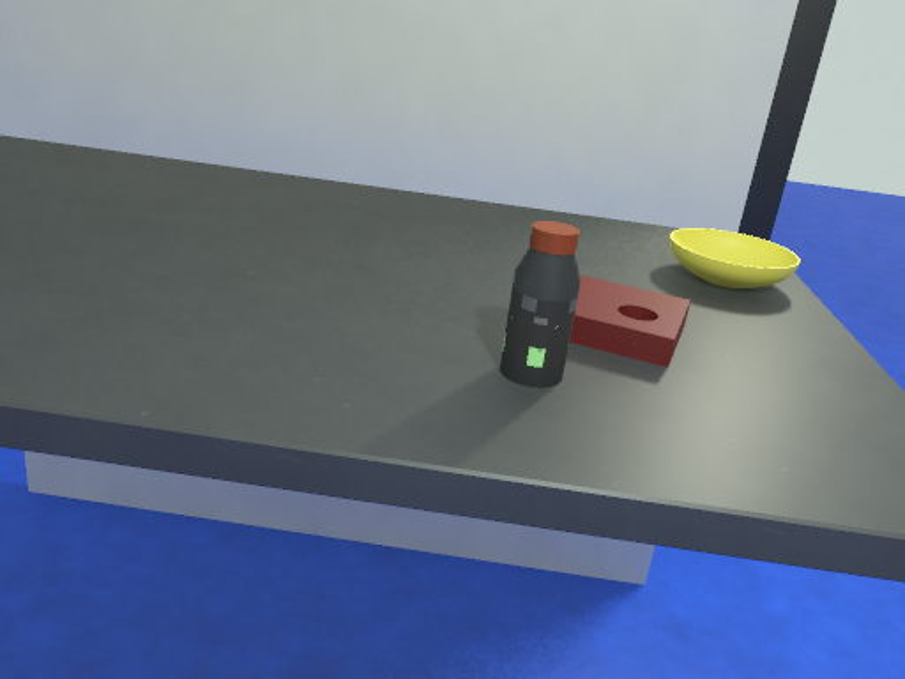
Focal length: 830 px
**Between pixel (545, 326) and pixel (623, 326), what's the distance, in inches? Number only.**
3.9

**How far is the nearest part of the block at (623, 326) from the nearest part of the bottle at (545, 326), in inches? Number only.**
1.9

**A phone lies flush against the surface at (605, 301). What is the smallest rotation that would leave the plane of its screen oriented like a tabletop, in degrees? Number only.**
0

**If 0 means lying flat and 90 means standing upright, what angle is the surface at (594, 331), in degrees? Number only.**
89

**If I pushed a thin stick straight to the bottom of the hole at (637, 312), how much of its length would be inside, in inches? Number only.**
0.3

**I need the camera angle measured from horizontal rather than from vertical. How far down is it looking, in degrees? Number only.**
23

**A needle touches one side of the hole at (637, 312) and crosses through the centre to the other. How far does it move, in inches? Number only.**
1.2

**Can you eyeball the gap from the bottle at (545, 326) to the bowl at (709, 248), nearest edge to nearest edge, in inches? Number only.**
10.1

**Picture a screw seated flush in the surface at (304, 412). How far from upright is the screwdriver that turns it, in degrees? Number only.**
0

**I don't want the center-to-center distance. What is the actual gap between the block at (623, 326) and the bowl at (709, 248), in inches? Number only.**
3.9

